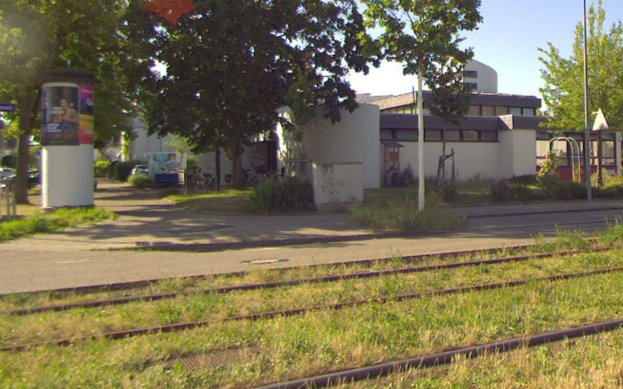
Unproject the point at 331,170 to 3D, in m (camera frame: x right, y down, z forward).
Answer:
(0.62, -0.67, 18.36)

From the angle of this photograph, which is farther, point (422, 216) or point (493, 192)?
point (493, 192)

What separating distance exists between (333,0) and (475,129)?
12961mm

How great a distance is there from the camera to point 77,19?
81.8ft

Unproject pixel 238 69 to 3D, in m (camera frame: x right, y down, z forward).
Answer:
(-2.50, -4.29, 23.31)

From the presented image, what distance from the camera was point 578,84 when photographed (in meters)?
23.4

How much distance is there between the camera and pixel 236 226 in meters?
15.3

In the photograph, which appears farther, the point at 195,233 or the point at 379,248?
the point at 195,233

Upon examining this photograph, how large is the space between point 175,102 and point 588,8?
16.1 m

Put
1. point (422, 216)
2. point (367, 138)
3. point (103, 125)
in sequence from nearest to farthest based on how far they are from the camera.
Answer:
point (422, 216) < point (367, 138) < point (103, 125)

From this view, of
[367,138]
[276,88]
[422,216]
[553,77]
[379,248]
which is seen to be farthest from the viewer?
[367,138]

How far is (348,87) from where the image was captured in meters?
24.8

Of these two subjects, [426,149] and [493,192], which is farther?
[426,149]

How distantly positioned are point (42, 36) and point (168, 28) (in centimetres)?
387

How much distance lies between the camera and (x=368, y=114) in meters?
29.5

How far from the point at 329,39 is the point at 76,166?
1054 cm

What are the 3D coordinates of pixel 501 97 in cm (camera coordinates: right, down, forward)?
(1404, -685, 4580)

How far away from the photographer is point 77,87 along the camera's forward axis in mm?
20532

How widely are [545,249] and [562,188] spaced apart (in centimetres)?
1320

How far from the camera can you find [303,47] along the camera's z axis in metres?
24.2

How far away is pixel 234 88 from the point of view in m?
22.7

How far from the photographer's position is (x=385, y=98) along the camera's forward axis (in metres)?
47.9

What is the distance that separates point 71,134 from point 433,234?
12.2 metres
